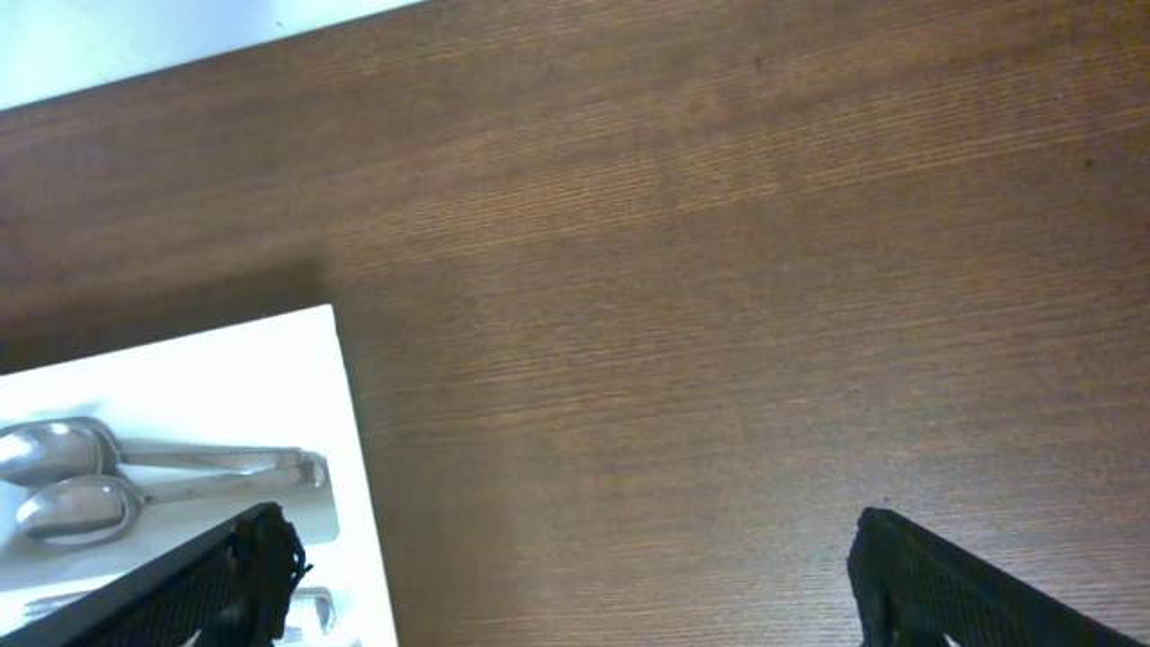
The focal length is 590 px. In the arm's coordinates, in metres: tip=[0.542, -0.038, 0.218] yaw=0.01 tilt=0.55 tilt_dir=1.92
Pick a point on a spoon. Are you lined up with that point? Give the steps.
Spoon: at (85, 509)
Where the gripper would land: (656, 422)
Gap right in the picture ≈ -0.320 m
Gap up in the picture ≈ -0.053 m
Picture right, in the arm's axes = (cos(yaw), sin(yaw)) = (cos(0.01), sin(0.01)) = (1.000, 0.010)
Picture up, in the arm's axes = (-sin(yaw), cos(yaw)) = (-0.010, 1.000)
Move = gap right × picture right + gap up × picture up = -0.320 × (1.000, 0.010) + (-0.053) × (-0.010, 1.000) = (-0.319, -0.056) m
Goal = tip + move = (0.542, -0.038) + (-0.319, -0.056) = (0.223, -0.094) m
Distance to move = √((-0.319)² + (-0.056)²) = 0.324 m
Lined up (within 0.02 m)? 0.324 ≥ 0.02, so no
